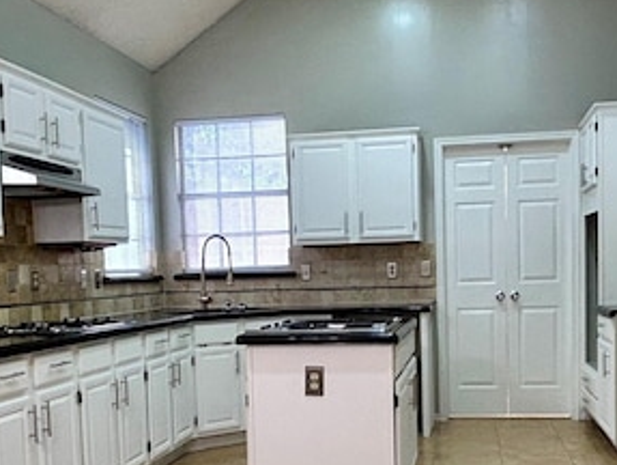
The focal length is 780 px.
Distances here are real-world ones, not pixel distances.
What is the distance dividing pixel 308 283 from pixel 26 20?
106 inches

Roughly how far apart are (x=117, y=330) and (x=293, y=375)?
120cm

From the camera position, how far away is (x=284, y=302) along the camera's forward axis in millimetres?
6217

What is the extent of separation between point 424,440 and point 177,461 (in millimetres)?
1688

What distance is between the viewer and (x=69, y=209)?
466 cm

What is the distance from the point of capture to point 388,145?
19.0 ft

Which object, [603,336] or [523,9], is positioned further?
[523,9]

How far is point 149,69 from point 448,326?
10.2 ft

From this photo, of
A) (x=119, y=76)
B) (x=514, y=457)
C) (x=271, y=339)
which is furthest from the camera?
(x=119, y=76)

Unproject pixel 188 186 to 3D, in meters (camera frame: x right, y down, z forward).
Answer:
(-0.98, -0.36, 6.53)

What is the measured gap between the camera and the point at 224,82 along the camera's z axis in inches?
254

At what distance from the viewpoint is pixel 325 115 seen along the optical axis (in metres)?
6.28

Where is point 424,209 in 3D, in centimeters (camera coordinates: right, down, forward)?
(91, -16, 613)

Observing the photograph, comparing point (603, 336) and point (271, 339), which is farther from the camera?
point (603, 336)

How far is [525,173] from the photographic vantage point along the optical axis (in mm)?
6031

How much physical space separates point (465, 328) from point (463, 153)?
4.41 feet

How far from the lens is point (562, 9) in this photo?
19.7 feet

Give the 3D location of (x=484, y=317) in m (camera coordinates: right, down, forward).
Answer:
(1.38, 0.67, 6.03)

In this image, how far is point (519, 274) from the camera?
598 centimetres

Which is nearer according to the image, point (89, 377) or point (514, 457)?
point (89, 377)

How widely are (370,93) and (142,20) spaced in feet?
5.74

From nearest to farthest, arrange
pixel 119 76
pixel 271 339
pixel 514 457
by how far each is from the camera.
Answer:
1. pixel 271 339
2. pixel 514 457
3. pixel 119 76

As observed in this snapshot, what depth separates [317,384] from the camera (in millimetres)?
3346
